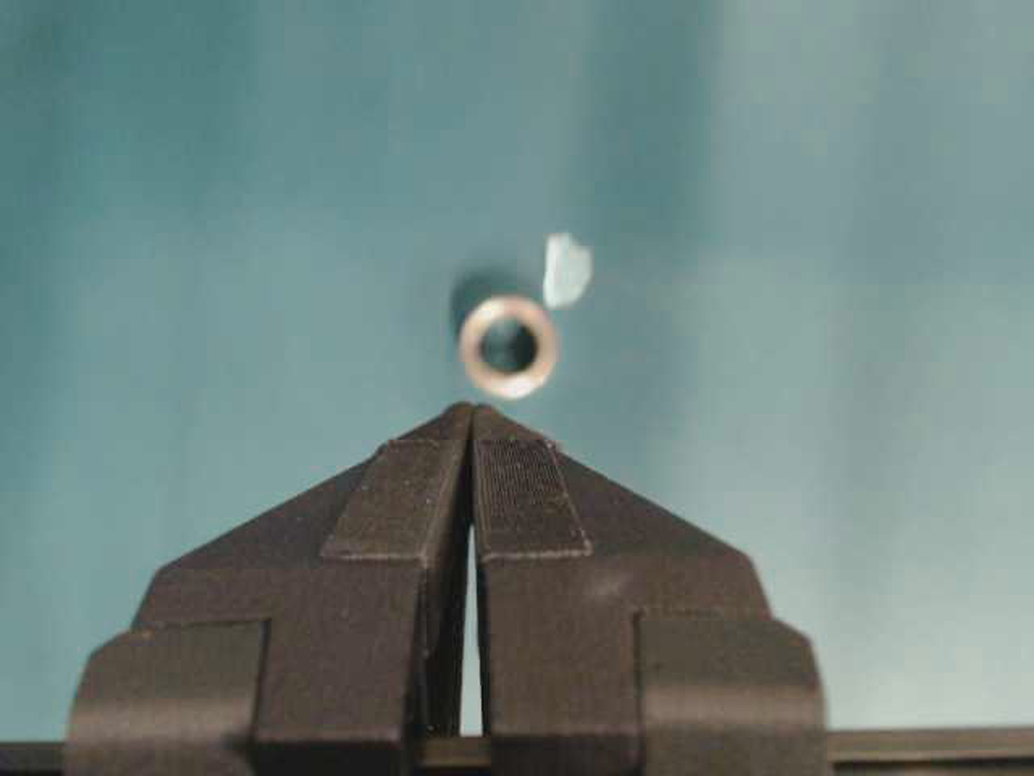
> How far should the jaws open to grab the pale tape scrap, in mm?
Approx. 13 mm.
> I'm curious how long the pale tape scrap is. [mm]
Approx. 18 mm.
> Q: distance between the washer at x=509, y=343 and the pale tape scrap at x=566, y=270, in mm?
Approx. 23 mm.
